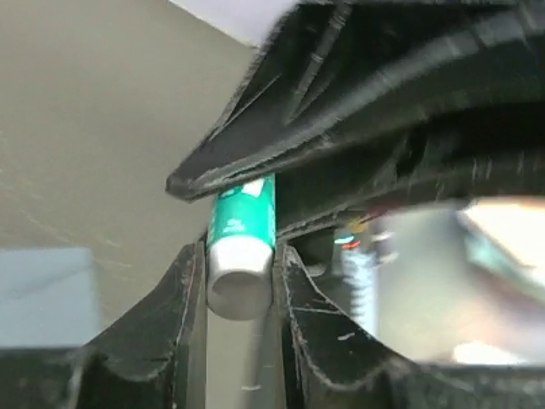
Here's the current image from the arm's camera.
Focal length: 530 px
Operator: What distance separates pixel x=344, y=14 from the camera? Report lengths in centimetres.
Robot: 16.8 cm
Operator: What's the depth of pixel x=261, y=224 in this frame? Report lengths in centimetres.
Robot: 14.1 cm
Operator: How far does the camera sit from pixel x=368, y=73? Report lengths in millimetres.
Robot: 167 mm
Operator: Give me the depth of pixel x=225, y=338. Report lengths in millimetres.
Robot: 84 mm
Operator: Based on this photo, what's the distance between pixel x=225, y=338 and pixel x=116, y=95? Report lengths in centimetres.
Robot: 53.6 cm
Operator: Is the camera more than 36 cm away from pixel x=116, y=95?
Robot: Yes
